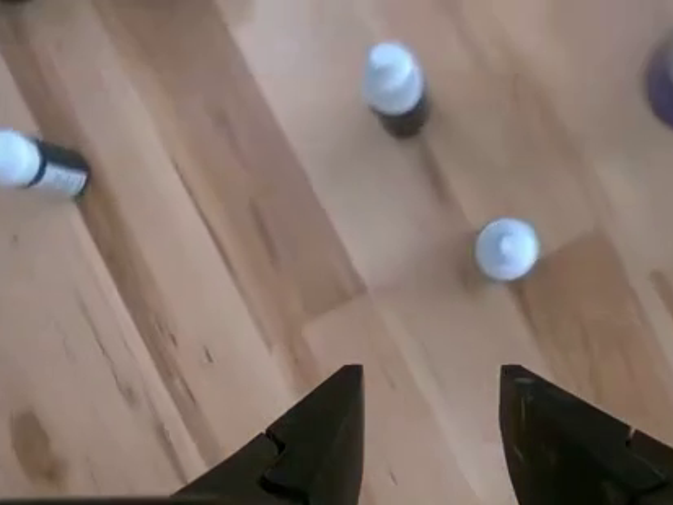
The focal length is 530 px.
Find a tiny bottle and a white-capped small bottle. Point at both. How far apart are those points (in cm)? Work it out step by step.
Tiny bottle: at (395, 80), depth ~ 14.5 cm
White-capped small bottle: at (17, 160), depth ~ 17.4 cm
Difference across the image ~ 12.6 cm
Depth difference = 17.4 - 14.5 = 2.9 cm
Straight-line distance = sqrt(difference across the image**2 + depth difference**2) = sqrt(12.6**2 + 2.9**2) = 12.9 cm
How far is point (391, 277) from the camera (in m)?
0.186
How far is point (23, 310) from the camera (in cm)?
21.1
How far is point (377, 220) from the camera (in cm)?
18.7
